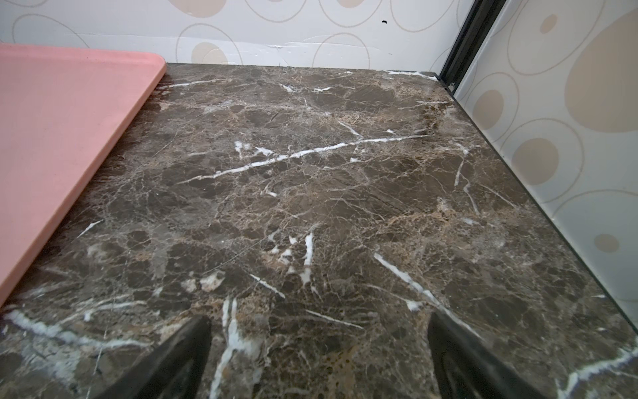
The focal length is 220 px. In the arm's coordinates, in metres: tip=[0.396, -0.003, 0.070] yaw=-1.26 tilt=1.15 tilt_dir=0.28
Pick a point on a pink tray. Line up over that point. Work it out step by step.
Pink tray: at (74, 94)
Spot straight below the gripper: (310, 347)
Offset right in the image ≈ -0.279 m
Offset up in the image ≈ 0.233 m
Image right, in the arm's axes = (cos(yaw), sin(yaw)) = (cos(-1.26), sin(-1.26)) = (0.306, -0.952)
Image up, in the arm's axes = (-sin(yaw), cos(yaw)) = (0.952, 0.306)
Move = offset right × image right + offset up × image up = -0.279 × (0.306, -0.952) + 0.233 × (0.952, 0.306) = (0.136, 0.337) m
Target = tip + move = (0.396, -0.003) + (0.136, 0.337) = (0.532, 0.334) m
Length of the move = √(0.136² + 0.337²) = 0.363 m
Lined up to begin with (within 0.02 m)? 0.363 ≥ 0.02, so no
